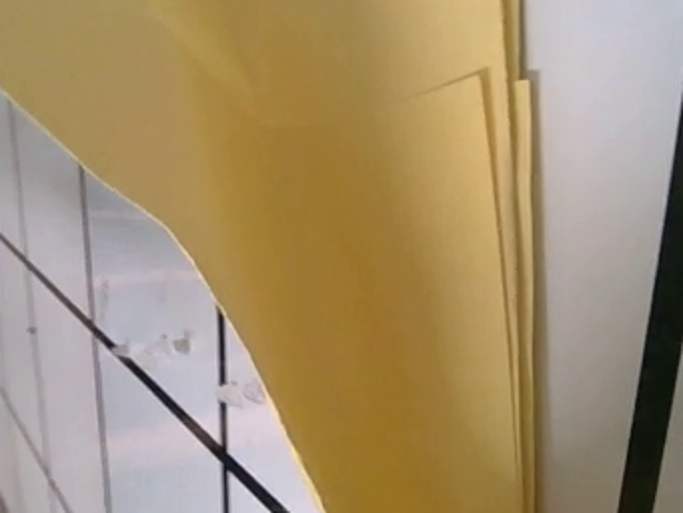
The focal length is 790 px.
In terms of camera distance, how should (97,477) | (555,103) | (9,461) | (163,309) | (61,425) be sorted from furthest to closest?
(9,461) → (61,425) → (97,477) → (163,309) → (555,103)

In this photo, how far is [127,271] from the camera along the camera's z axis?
21.1 cm

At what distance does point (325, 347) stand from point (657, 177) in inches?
2.24

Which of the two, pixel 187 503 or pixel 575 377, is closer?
pixel 575 377

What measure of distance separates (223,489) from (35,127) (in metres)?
0.17

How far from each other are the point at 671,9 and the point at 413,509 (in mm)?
67

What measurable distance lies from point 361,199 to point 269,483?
0.222ft

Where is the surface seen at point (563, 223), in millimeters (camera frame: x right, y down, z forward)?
(23, -3, 80)

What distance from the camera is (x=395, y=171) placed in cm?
10.0

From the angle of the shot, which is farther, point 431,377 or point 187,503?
point 187,503

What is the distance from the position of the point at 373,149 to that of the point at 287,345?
0.110 ft

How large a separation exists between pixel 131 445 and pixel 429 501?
0.15m

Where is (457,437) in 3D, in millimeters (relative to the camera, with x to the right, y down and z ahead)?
(14, 22, 96)

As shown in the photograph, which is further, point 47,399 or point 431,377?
point 47,399

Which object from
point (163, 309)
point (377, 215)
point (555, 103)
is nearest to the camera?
point (555, 103)

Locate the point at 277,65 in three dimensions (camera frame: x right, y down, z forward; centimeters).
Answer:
(-0.9, -2.7, 11.7)

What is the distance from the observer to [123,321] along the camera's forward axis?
219 millimetres

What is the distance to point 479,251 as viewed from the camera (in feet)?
0.30

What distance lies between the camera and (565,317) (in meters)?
0.08

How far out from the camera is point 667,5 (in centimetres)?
6.9

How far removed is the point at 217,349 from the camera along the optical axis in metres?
0.16

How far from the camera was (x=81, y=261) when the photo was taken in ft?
0.83

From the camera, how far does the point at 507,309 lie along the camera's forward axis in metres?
0.09
